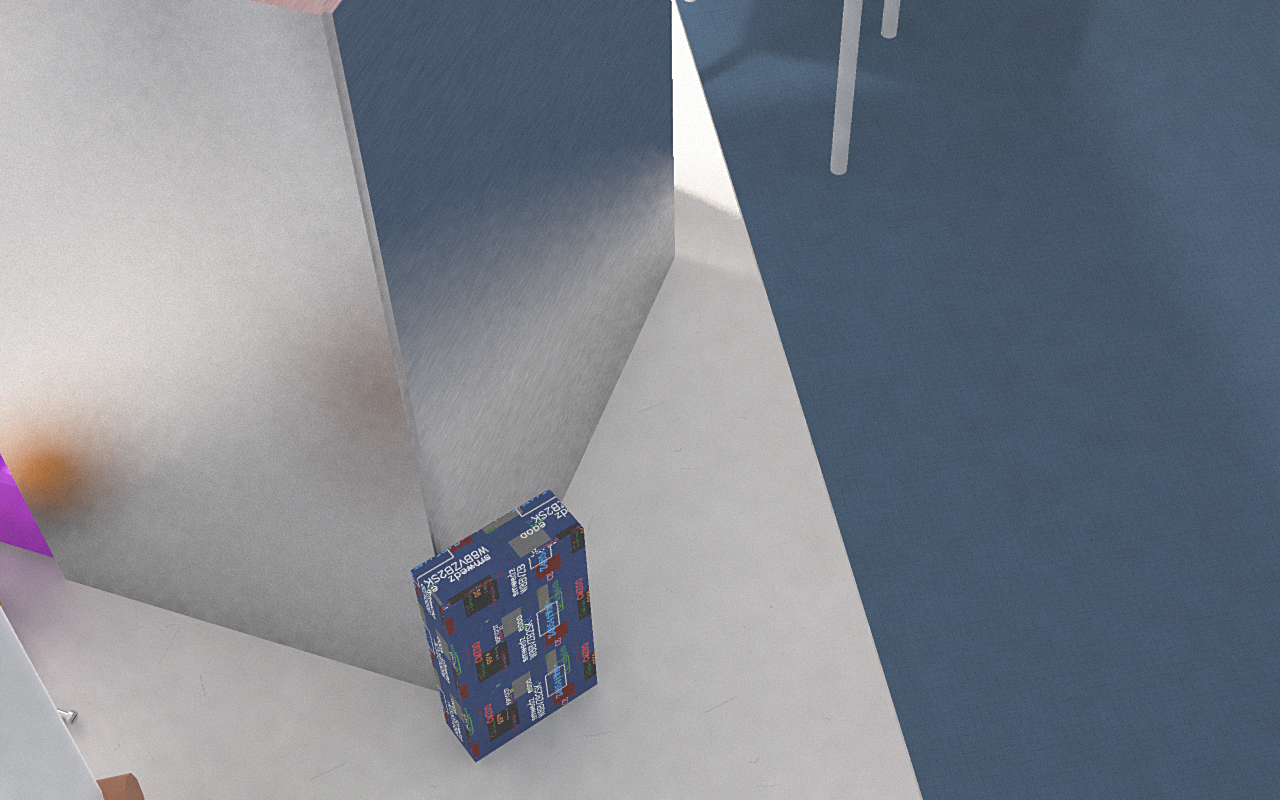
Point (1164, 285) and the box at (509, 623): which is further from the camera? point (1164, 285)
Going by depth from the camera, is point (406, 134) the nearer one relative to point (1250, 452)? yes
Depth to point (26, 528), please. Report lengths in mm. about 1199 mm
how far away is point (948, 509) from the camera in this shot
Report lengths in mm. about 2387 mm
